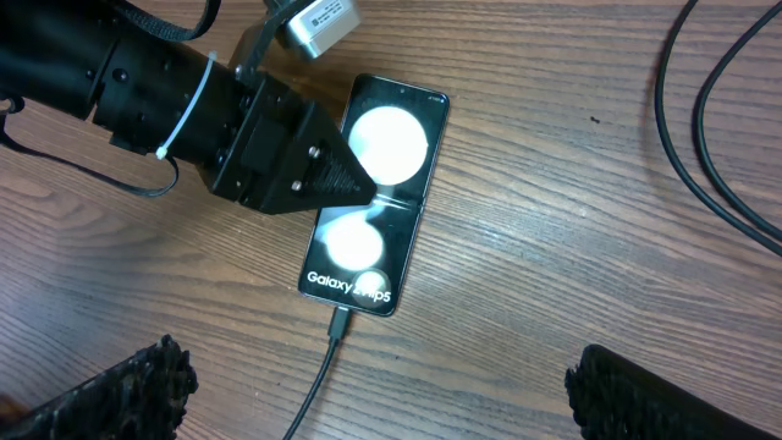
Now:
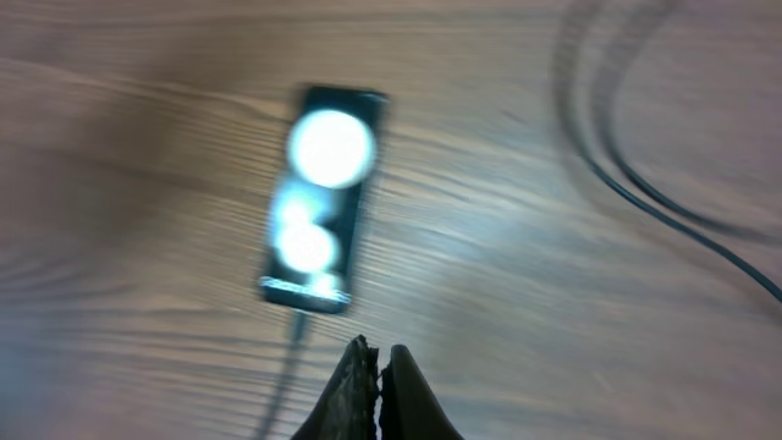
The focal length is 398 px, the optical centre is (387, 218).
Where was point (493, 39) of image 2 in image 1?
[581, 37]
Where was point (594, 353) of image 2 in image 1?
[662, 377]
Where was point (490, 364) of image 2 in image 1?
[547, 374]
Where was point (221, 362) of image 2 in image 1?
[277, 338]
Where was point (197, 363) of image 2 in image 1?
[254, 336]
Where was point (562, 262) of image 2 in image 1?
[636, 277]
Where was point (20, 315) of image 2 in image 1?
[99, 272]
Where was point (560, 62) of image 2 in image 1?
[654, 65]
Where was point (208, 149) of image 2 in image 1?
hidden
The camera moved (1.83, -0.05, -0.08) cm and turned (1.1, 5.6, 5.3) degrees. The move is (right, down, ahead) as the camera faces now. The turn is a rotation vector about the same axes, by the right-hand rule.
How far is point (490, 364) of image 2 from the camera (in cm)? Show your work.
In image 1: (547, 374)
Lens distortion: small
Corrected for the turn = (547, 374) rotated by (-1.1, -5.6, -5.3) degrees = (518, 364)
Disparity in x = 518 - 490 = 28 px
Pixels from centre = 518 - 387 = 131 px
Depth = (focal length · move right - pixels from centre · move ahead) / disparity = (398 · 1.83 - 131 · (-0.08)) / 28 = (728.34 - (-10.48)) / 28 = 738.82 / 28 = 26.4 cm
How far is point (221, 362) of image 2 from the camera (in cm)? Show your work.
In image 1: (277, 338)
Lens distortion: small
Corrected for the turn = (277, 338) rotated by (-1.1, -5.6, -5.3) degrees = (246, 362)
Disparity in x = 246 - 221 = 25 px
Pixels from centre = 246 - 387 = -141 px
Depth = (focal length · move right - pixels from centre · move ahead) / disparity = (398 · 1.83 - (-141) · (-0.08)) / 25 = (728.34 - 11.28) / 25 = 717.06 / 25 = 28.7 cm
